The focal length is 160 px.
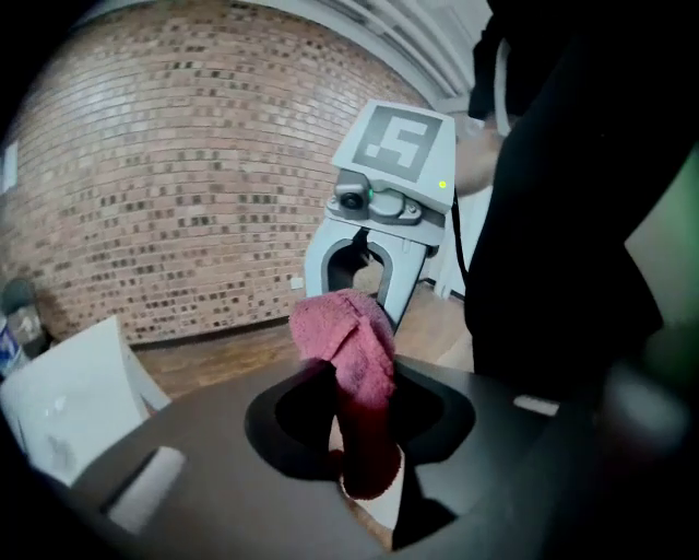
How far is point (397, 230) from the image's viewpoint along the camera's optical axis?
12.2 centimetres

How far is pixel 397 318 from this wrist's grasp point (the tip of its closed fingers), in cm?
3.3

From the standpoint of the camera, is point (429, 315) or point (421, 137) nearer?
point (421, 137)

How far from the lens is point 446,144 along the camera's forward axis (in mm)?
86

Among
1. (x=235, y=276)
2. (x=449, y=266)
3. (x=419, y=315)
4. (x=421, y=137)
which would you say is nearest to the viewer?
(x=421, y=137)

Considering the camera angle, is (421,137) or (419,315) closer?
(421,137)

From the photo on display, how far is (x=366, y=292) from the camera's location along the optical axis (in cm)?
180.9

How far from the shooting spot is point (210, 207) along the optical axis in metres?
0.716

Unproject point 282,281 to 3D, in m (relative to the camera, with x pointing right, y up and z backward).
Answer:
(-0.528, -0.051, -1.179)

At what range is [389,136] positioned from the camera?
3.80 inches

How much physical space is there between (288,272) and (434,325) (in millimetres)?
1529

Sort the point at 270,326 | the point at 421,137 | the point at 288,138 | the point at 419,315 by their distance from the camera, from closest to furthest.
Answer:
the point at 421,137 → the point at 288,138 → the point at 270,326 → the point at 419,315

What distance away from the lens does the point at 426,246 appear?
0.386ft

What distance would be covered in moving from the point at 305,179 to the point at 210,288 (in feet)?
3.088

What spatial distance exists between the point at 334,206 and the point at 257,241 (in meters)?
1.031

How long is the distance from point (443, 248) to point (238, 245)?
252.5 centimetres

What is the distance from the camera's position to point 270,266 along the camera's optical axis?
107.9 centimetres

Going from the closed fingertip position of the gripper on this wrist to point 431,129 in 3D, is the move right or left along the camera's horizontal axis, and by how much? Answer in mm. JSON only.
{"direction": "right", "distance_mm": 48}

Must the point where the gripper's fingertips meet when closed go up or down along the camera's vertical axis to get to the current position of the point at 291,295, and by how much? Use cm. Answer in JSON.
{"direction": "down", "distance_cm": 11.5}

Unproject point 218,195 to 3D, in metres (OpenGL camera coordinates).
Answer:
(-0.745, 0.442, -0.720)

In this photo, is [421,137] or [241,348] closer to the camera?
[421,137]

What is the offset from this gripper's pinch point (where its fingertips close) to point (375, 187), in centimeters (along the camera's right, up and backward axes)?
(0.8, 11.7, -0.3)

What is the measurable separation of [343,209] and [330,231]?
0.025 metres

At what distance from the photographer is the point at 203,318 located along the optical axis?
905 mm

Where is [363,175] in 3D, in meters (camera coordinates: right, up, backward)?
(0.007, 0.069, -0.106)

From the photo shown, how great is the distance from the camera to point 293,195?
977 millimetres

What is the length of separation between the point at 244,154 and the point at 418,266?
1103 mm
